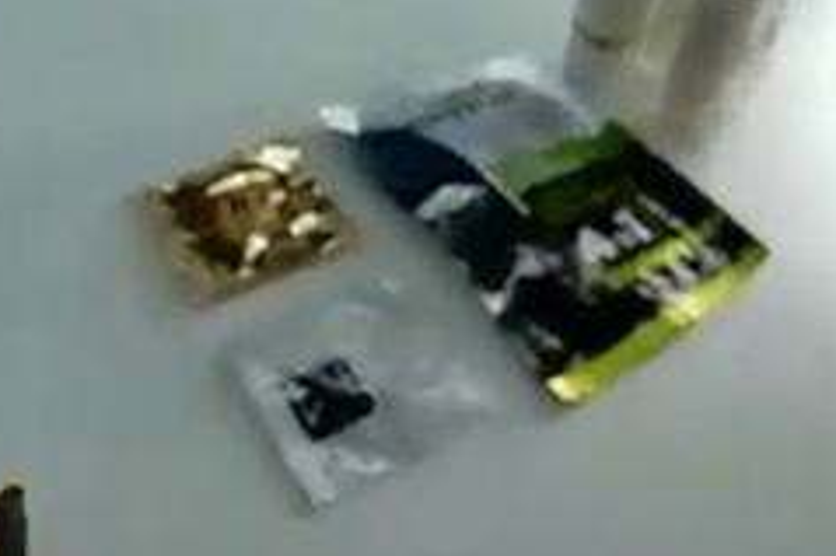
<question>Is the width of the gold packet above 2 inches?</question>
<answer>yep</answer>
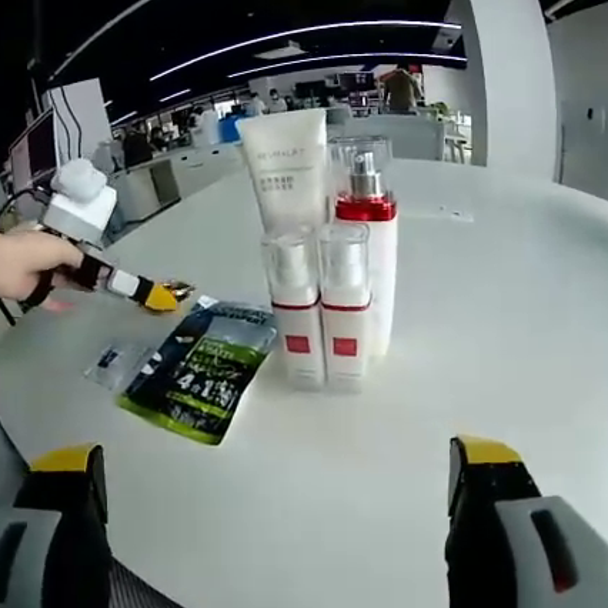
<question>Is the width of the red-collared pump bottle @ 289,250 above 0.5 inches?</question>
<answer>yep</answer>
